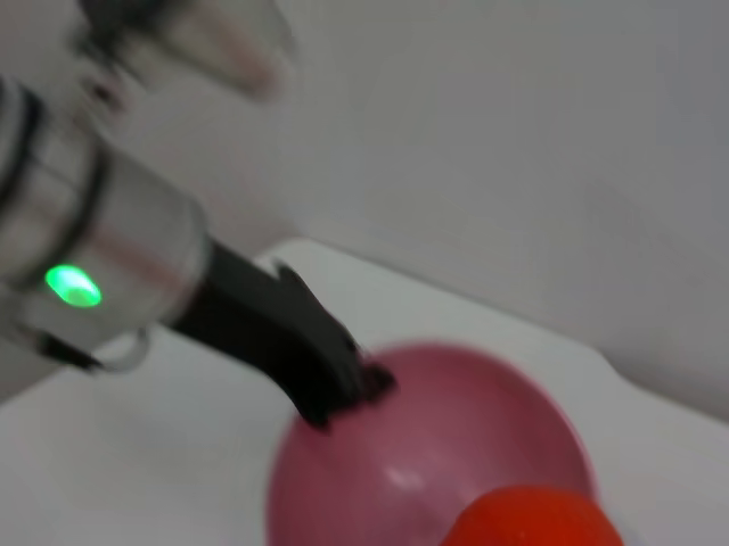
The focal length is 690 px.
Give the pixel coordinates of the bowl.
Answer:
[455,432]

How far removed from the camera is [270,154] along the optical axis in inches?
27.74

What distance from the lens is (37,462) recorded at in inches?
20.62

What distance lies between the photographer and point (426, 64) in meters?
0.507

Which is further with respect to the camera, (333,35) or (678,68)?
(333,35)

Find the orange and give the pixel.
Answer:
[529,518]

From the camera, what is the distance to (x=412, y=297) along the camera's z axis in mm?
624

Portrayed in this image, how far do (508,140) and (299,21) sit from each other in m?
0.207

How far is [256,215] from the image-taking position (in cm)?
78.6

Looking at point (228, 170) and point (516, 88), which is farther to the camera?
point (228, 170)

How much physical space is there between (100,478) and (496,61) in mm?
402

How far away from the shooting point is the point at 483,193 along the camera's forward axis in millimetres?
537

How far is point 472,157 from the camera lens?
1.723 feet

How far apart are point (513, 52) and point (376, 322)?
0.254 metres

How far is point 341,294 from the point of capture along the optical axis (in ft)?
2.128

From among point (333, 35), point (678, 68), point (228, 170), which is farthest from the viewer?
point (228, 170)

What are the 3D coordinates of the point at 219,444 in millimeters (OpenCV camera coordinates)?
(-112, 124, 508)

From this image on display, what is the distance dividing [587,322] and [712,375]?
0.311ft

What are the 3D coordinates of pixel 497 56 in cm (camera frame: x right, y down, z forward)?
(8.3, -14.6, 46.2)
